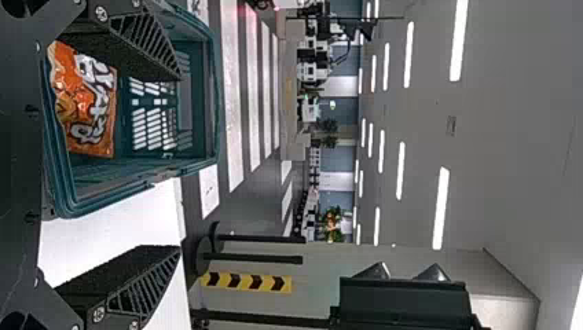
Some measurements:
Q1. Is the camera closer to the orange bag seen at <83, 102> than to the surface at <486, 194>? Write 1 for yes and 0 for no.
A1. 1

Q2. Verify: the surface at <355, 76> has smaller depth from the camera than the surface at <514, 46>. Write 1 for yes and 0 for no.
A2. 0

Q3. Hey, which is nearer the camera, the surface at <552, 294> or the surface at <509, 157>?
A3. the surface at <552, 294>

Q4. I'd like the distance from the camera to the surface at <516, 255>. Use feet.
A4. 8.3 feet

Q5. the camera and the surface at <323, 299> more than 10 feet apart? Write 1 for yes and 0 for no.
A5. 0

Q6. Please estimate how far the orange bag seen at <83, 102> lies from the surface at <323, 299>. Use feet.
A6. 8.3 feet

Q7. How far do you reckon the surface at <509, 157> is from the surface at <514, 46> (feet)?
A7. 3.2 feet

